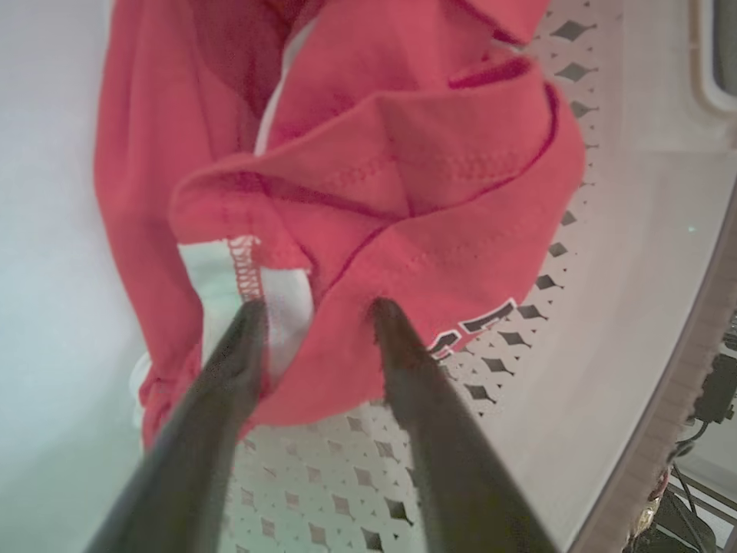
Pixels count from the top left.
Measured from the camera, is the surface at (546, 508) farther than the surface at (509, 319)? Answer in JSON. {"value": false}
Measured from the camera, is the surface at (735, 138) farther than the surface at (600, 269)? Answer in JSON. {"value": false}
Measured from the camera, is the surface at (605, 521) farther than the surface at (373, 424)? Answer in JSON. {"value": false}
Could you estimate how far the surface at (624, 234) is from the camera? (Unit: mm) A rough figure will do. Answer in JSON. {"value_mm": 140}
